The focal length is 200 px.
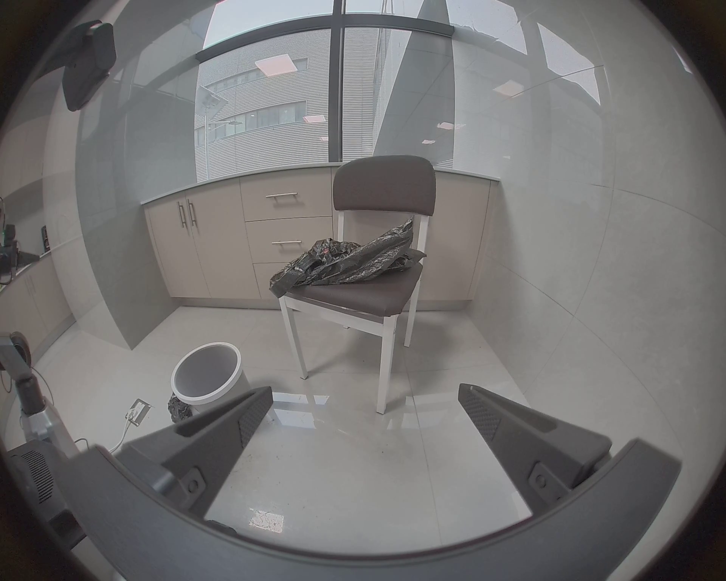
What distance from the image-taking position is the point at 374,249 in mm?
448

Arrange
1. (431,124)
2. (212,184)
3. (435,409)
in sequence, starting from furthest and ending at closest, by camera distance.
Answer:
(431,124) > (212,184) > (435,409)

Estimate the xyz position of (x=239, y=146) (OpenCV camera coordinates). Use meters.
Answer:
(-0.913, -1.075, 1.087)

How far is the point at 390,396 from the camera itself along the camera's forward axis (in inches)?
26.52

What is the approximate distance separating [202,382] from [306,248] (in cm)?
72.4

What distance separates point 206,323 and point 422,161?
139.5 cm

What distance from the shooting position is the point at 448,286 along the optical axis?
102.3cm

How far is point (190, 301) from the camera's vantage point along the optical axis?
3.716 ft

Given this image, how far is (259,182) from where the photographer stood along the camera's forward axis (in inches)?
30.09

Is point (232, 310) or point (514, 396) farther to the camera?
point (232, 310)

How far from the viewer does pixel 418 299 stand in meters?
1.062

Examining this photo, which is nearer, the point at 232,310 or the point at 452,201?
the point at 452,201

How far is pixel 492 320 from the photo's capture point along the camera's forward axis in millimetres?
871

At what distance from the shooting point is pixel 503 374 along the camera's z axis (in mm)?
727

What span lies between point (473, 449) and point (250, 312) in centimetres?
131.8

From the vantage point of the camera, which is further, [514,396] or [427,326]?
[427,326]

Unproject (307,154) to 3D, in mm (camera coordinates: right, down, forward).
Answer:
(-380, -941, 1145)

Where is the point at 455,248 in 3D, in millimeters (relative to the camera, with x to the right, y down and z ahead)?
(467, -222, 922)

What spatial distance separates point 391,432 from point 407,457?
98 millimetres

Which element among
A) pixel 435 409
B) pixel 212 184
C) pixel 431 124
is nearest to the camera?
pixel 435 409

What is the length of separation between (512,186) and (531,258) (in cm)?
33.6

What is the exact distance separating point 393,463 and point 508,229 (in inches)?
39.80

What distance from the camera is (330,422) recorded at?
579 mm
